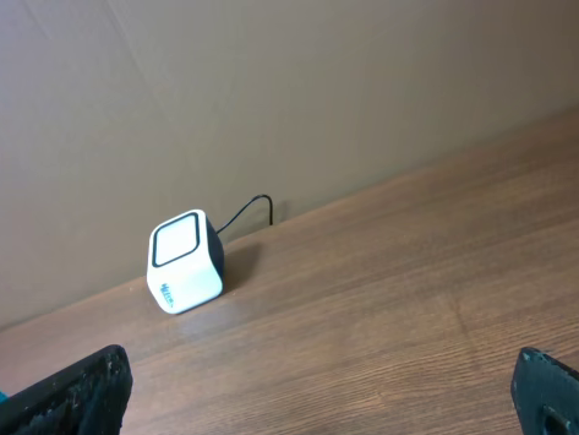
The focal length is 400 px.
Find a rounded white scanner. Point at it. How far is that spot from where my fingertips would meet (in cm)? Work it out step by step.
Where the fingertips would meet: pixel (321, 365), depth ~ 9.5 cm
Rounded white scanner: pixel (185, 245), depth ~ 52.7 cm
Forward = object depth - fingertip depth = 52.7 - 9.5 = 43.2 cm
Right of the fingertips ~ -18.1 cm
Down from the fingertips ~ 0.0 cm
Distance = sqrt(forward**2 + right**2 + down**2) = sqrt(43.2**2 + (-18.1)**2 + 0.0**2) = 46.8 cm
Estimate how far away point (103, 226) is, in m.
0.664
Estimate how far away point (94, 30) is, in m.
0.538
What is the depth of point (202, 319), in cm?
49.1
